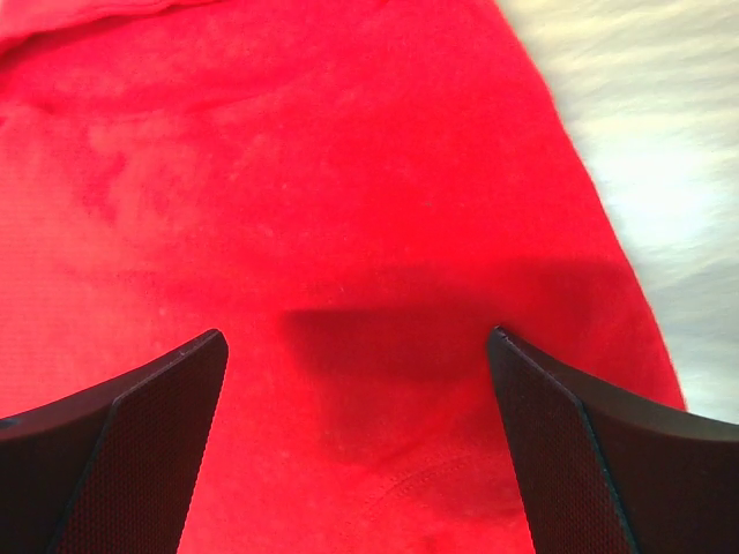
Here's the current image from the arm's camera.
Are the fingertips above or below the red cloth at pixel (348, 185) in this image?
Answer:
below
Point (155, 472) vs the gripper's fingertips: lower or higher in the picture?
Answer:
lower
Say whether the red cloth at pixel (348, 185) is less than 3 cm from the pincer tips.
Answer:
no
